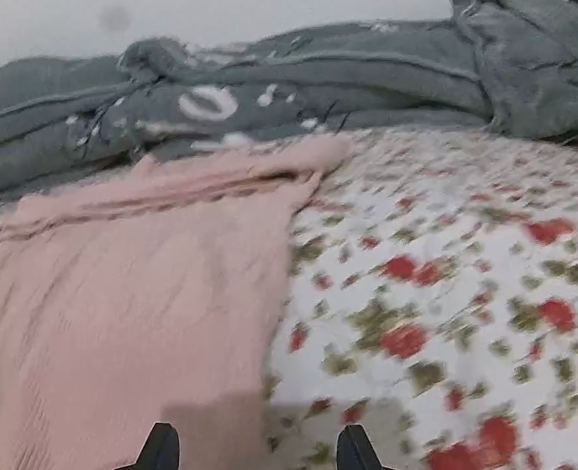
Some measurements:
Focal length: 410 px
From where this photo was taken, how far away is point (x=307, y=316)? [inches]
It's about 7.6in away.
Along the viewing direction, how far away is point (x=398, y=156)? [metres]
It's about 0.465m away.
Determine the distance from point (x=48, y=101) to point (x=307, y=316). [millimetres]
Estimated: 722mm.
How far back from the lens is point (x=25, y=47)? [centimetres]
Roughly 92.7cm.
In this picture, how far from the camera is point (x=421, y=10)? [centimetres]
The camera is 84.5cm from point (x=421, y=10).
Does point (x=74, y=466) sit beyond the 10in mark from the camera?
no
